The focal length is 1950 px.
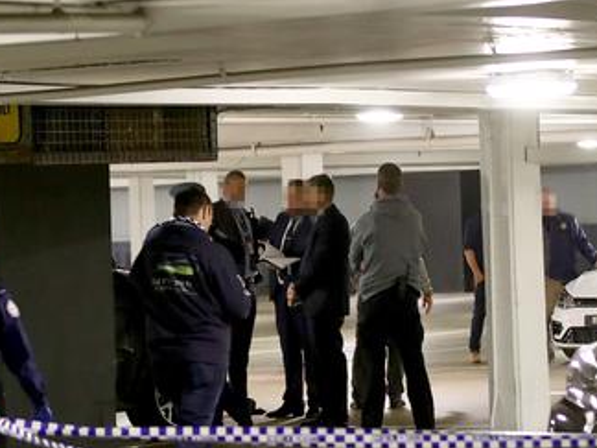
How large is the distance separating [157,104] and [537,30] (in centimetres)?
286

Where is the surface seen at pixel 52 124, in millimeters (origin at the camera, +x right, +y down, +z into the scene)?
(-1489, -603, 11796)

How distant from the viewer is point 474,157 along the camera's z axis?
28.9 m

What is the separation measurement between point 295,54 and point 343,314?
13.8 ft

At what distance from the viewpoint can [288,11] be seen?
8147mm

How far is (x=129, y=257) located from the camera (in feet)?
127

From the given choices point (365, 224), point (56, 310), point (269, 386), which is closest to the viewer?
point (56, 310)

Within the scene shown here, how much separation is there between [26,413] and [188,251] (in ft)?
7.61

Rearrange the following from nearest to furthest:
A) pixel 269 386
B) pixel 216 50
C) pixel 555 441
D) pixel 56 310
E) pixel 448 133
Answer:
pixel 555 441 < pixel 216 50 < pixel 56 310 < pixel 269 386 < pixel 448 133

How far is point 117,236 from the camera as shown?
41816mm

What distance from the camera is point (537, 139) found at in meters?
13.5

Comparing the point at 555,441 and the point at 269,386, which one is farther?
the point at 269,386

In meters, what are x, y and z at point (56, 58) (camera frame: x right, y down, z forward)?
(-1.23, -0.84, 9.85)

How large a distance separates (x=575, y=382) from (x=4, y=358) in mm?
2445

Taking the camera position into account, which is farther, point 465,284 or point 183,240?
point 465,284

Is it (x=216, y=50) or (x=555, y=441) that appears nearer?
(x=555, y=441)

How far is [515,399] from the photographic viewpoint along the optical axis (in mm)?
13614

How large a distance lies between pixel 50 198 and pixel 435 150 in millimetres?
15679

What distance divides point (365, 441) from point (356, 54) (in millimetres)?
3982

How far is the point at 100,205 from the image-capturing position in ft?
40.3

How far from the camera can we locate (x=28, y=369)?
8.28 metres

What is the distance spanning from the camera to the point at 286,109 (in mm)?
14002

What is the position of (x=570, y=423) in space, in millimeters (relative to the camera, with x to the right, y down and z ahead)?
(1108, 812, 8025)
